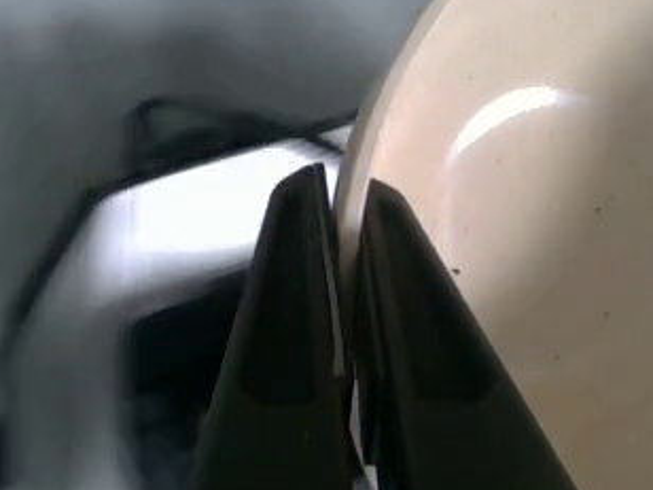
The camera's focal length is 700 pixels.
**Question:** The spot at pixel x=210, y=344 — depth (meters)?
**Answer:** Its depth is about 0.562 m.

**Question:** Which would the camera see as farther away: the spot at pixel x=573, y=368 or the spot at pixel x=223, y=230?
**Answer:** The spot at pixel x=223, y=230 lies farther out.

**Question:** What's the camera's distance to the spot at pixel x=272, y=5 (meters)?
**Answer:** About 0.709 m.

**Question:** farther from camera: the spot at pixel x=603, y=141 or the spot at pixel x=115, y=58?
**Answer:** Farther: the spot at pixel x=115, y=58

**Question:** How much distance separates the camera from the spot at pixel x=261, y=13 (meters)?
**Answer:** 0.709 m, roughly.

